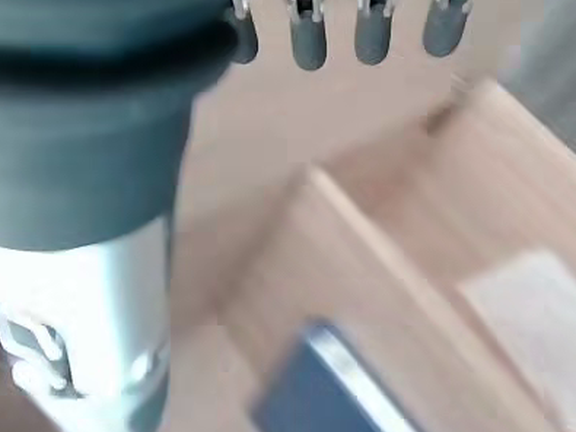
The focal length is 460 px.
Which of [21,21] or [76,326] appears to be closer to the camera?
[21,21]

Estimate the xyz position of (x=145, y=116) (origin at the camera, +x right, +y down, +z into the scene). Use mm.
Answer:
(-25, -18, 80)

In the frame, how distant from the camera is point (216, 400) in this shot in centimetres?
55.2

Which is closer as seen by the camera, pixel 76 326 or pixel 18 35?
pixel 18 35

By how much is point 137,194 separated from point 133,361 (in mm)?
59

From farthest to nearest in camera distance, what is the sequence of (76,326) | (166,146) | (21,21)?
(76,326), (166,146), (21,21)

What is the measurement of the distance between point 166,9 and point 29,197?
45 mm

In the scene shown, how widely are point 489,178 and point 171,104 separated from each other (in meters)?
0.487

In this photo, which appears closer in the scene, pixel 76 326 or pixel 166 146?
pixel 166 146

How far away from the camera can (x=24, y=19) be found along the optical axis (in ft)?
0.202

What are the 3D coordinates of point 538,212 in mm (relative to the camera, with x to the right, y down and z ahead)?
(259, -4, 477)

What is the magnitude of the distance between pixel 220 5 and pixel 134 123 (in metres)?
0.026

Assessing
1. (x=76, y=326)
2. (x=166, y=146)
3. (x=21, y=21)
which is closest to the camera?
(x=21, y=21)

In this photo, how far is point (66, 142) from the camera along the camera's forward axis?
3.06 inches

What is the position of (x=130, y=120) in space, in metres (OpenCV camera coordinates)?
(-0.027, -0.017, 0.079)

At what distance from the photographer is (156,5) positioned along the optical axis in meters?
0.066

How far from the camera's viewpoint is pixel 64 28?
0.210 ft

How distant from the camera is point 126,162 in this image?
8.7cm

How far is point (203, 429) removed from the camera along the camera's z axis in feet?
1.753

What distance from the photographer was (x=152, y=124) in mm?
84

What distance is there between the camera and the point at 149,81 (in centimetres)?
7.4

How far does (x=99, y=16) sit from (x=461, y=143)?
0.504 meters

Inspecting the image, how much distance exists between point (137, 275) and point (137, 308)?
1.3 cm
